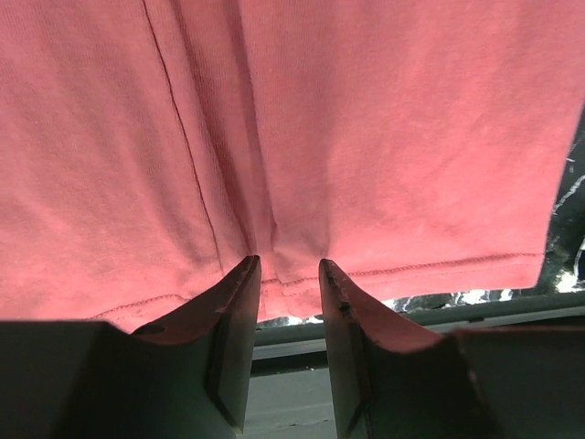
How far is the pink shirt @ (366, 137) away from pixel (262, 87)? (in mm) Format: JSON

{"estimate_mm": 40}

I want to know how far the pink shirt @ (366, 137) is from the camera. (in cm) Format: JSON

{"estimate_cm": 13}

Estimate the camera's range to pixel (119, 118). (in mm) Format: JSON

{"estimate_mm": 113}

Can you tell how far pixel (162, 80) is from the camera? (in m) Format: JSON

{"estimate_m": 0.11}

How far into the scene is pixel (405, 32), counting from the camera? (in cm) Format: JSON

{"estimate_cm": 11}

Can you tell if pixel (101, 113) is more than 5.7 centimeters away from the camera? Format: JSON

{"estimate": true}

